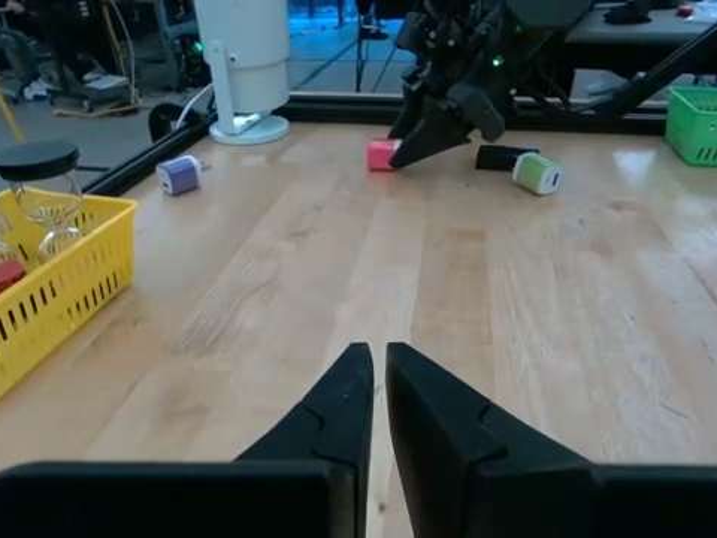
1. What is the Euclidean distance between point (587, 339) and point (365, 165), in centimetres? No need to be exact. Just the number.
31
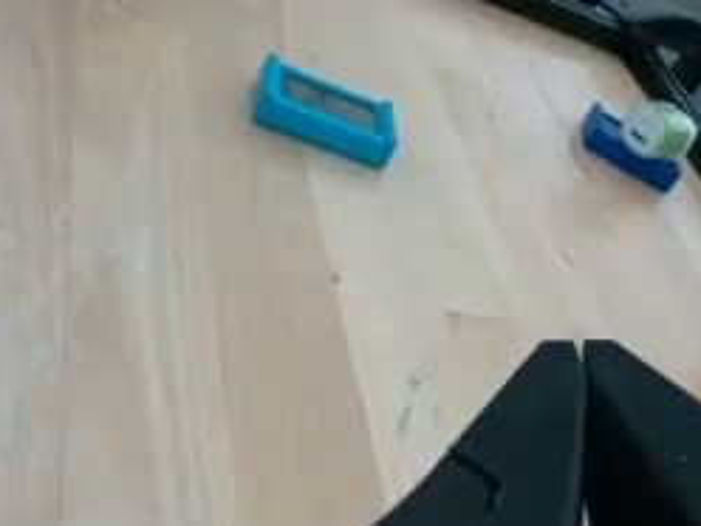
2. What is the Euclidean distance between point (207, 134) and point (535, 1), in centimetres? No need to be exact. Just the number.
35
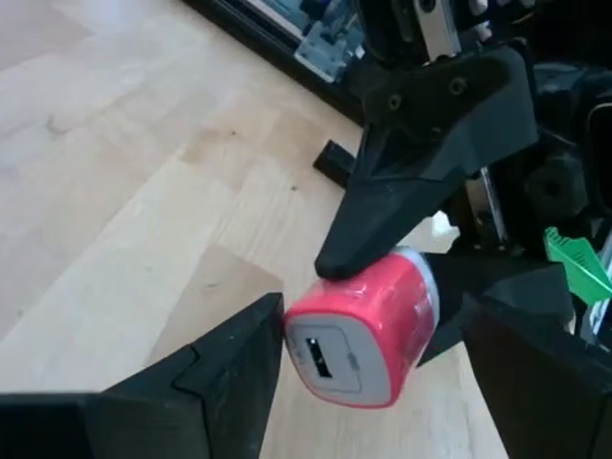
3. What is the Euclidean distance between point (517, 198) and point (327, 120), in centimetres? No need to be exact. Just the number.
30
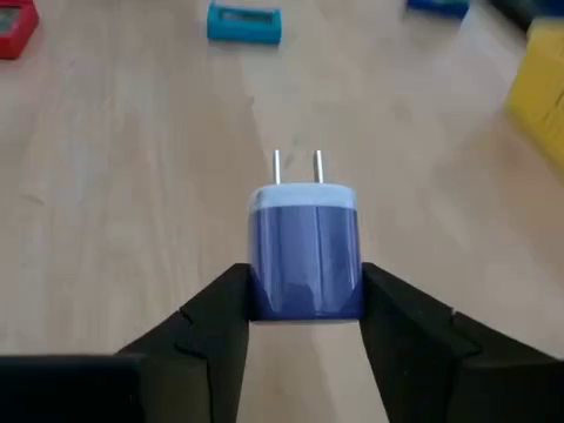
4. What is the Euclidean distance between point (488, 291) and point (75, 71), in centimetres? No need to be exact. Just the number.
30
